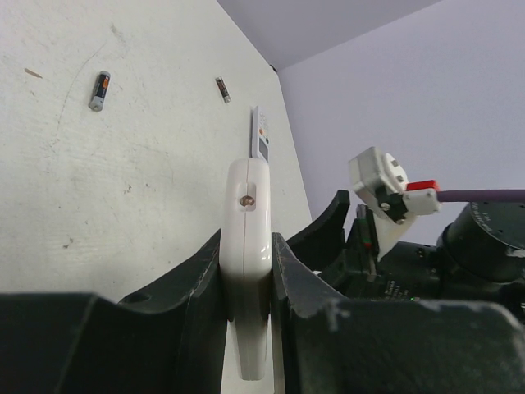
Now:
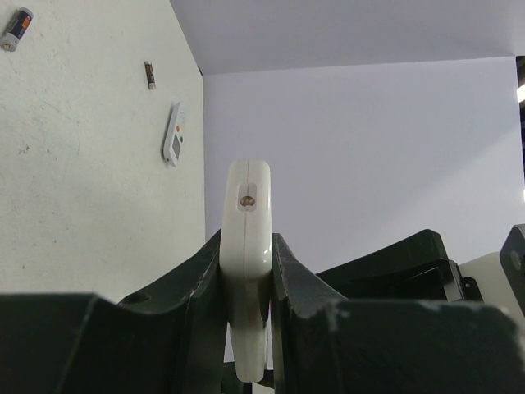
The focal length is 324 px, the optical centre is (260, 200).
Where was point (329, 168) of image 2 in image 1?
[435, 127]
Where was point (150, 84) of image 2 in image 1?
[225, 97]
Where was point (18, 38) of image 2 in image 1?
[102, 97]
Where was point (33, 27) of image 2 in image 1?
[113, 84]
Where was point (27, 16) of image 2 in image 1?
[105, 76]
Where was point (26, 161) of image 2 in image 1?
[131, 198]
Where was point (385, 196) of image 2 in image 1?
[517, 141]
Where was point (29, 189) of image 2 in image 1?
[138, 221]
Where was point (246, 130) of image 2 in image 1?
[332, 113]
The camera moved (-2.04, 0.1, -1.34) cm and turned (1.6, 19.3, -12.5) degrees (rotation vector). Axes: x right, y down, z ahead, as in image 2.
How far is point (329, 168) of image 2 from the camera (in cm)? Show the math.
Match in image 1: (435, 127)
Lens distortion: small
With the camera's turn undone = (435, 127) rotated by (-1.6, -19.3, 12.5) degrees = (321, 168)
Shift in x = 321 - 329 = -8 px, too small to triangulate
Depth ≈ 91.5 cm
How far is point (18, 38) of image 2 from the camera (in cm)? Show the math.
Match in image 1: (102, 97)
Lens distortion: small
With the camera's turn undone = (102, 97) rotated by (-1.6, -19.3, 12.5) degrees = (-27, 29)
Shift in x = -27 - 18 = -45 px
Pixels from centre = -27 - 260 = -287 px
Depth = (focal length × move right - pixels from centre × move ahead) / shift = (324 × (-2.04) - (-287) × (-1.34)) / (-45) = (-660.96 - 384.58) / (-45) = -1045.54 / (-45) = 23.2 cm
